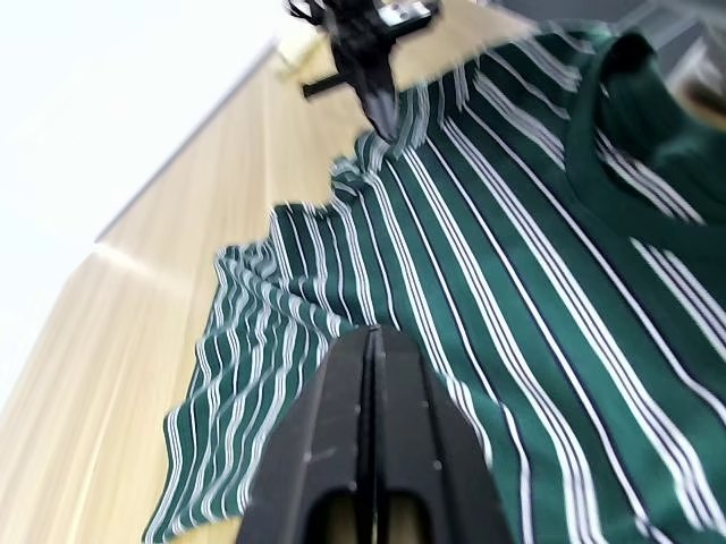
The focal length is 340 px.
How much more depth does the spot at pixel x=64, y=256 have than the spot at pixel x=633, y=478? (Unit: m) Approximately 0.685 m
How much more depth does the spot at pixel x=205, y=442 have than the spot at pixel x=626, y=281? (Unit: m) Approximately 0.116 m
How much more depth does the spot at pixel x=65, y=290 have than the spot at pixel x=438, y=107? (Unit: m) Approximately 0.504 m
